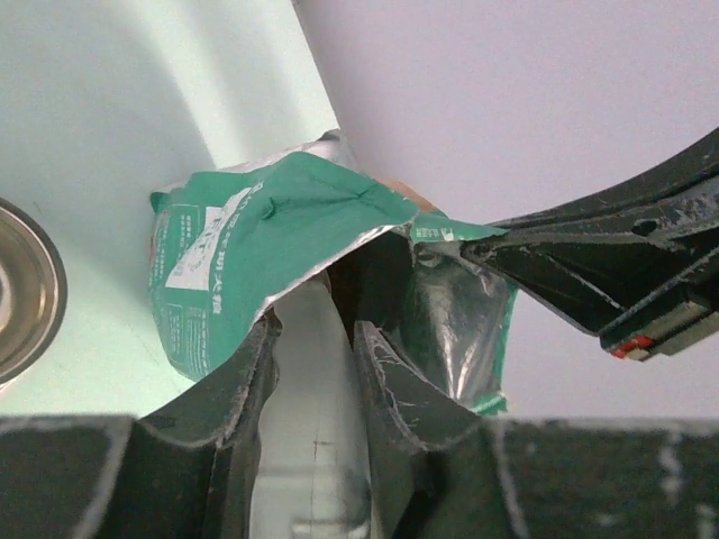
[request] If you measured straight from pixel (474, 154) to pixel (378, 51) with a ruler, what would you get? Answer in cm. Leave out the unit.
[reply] 22.2
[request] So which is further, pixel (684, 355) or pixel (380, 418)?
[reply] pixel (684, 355)
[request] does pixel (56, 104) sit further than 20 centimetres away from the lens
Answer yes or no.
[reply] yes
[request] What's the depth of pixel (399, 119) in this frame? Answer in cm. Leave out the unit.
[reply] 78.5
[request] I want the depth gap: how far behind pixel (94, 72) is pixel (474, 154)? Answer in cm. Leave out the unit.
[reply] 31.8
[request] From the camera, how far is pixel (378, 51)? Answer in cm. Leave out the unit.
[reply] 75.9
